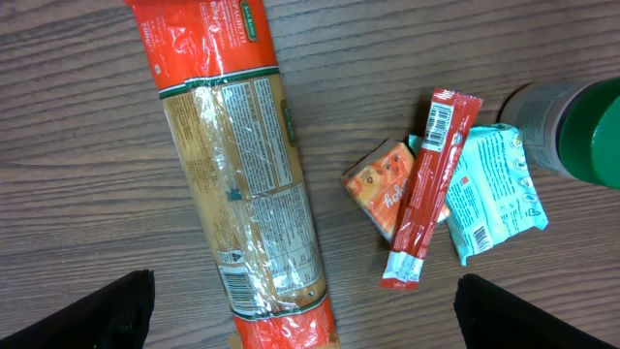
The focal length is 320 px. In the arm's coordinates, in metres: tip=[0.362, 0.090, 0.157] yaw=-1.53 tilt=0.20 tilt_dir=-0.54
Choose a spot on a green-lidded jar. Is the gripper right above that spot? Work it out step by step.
Green-lidded jar: pixel (563, 114)
Where the gripper would land: (287, 174)
Offset right in the image ≈ 0.173 m
Offset up in the image ≈ 0.045 m
Image right, in the arm's axes = (cos(yaw), sin(yaw)) = (cos(-1.53), sin(-1.53)) = (0.041, -0.999)
Image up, in the arm's axes = (-sin(yaw), cos(yaw)) = (0.999, 0.041)
Move = offset right × image right + offset up × image up = 0.173 × (0.041, -0.999) + 0.045 × (0.999, 0.041) = (0.052, -0.171) m
Target = tip + move = (0.362, 0.090) + (0.052, -0.171) = (0.414, -0.081) m
Length of the move = √(0.052² + (-0.171)²) = 0.179 m
Lined up (within 0.02 m)? 0.179 ≥ 0.02, so no
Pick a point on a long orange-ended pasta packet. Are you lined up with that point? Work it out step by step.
Long orange-ended pasta packet: pixel (205, 37)
Where the gripper would land: (287, 174)
Offset right in the image ≈ -0.048 m
Offset up in the image ≈ 0.089 m
Image right, in the arm's axes = (cos(yaw), sin(yaw)) = (cos(-1.53), sin(-1.53)) = (0.041, -0.999)
Image up, in the arm's axes = (-sin(yaw), cos(yaw)) = (0.999, 0.041)
Move = offset right × image right + offset up × image up = -0.048 × (0.041, -0.999) + 0.089 × (0.999, 0.041) = (0.087, 0.052) m
Target = tip + move = (0.362, 0.090) + (0.087, 0.052) = (0.449, 0.142) m
Length of the move = √(0.087² + 0.052²) = 0.101 m
Lined up (within 0.02 m)? 0.101 ≥ 0.02, so no
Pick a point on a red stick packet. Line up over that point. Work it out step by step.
Red stick packet: pixel (455, 107)
Where the gripper would land: (287, 174)
Offset right in the image ≈ 0.116 m
Offset up in the image ≈ 0.048 m
Image right, in the arm's axes = (cos(yaw), sin(yaw)) = (cos(-1.53), sin(-1.53)) = (0.041, -0.999)
Image up, in the arm's axes = (-sin(yaw), cos(yaw)) = (0.999, 0.041)
Move = offset right × image right + offset up × image up = 0.116 × (0.041, -0.999) + 0.048 × (0.999, 0.041) = (0.053, -0.114) m
Target = tip + move = (0.362, 0.090) + (0.053, -0.114) = (0.415, -0.024) m
Length of the move = √(0.053² + (-0.114)²) = 0.126 m
Lined up before the move (within 0.02 m)? 0.126 ≥ 0.02, so no
